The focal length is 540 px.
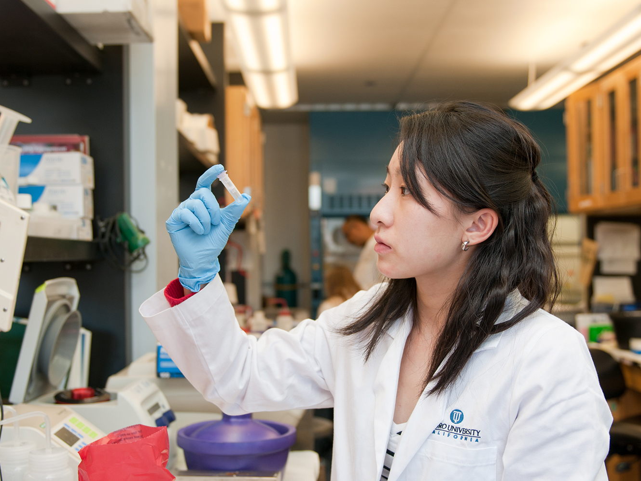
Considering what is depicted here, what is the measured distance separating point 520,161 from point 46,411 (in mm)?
1088

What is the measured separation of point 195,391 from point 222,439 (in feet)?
1.17

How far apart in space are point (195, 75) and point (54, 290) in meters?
1.84

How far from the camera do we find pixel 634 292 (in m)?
3.97

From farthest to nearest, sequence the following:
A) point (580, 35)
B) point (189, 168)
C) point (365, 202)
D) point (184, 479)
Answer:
point (365, 202)
point (580, 35)
point (189, 168)
point (184, 479)

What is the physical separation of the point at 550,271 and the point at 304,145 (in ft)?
18.1

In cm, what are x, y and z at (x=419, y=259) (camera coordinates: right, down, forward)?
(18, 4, 102)

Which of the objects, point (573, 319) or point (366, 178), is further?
point (366, 178)

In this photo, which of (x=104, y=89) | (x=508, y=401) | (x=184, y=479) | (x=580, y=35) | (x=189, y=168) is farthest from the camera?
(x=580, y=35)

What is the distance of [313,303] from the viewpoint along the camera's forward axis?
5.38 m

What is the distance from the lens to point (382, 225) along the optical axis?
104cm

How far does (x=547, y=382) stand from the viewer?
897 millimetres

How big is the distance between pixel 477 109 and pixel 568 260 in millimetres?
4588

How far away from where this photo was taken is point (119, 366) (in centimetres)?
171

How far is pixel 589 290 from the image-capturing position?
402 cm

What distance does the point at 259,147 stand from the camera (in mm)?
4636

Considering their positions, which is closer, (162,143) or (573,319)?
(162,143)

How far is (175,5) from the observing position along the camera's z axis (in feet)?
6.81

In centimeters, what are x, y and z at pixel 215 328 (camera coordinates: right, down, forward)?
(-20, 16, 100)

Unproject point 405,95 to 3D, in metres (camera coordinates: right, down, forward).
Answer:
(0.83, -1.43, 5.35)

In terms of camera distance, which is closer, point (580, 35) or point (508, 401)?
point (508, 401)

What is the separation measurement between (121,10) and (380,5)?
8.07 feet

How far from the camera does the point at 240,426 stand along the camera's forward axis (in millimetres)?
1277
